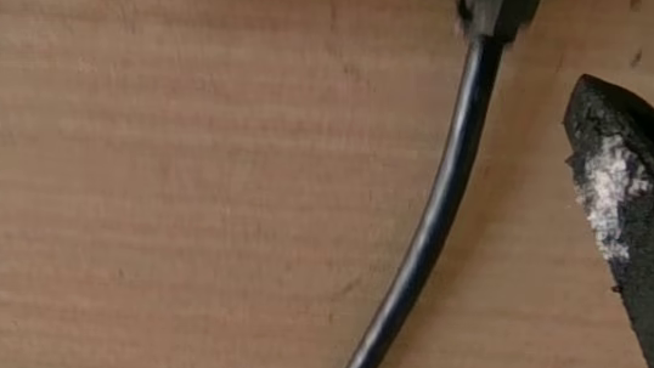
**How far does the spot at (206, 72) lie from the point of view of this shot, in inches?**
Around 6.0 in.

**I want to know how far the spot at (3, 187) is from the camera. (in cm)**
Roughly 15.9 cm.

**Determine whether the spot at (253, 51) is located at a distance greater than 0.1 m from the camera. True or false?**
True.

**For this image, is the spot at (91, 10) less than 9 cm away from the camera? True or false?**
False.

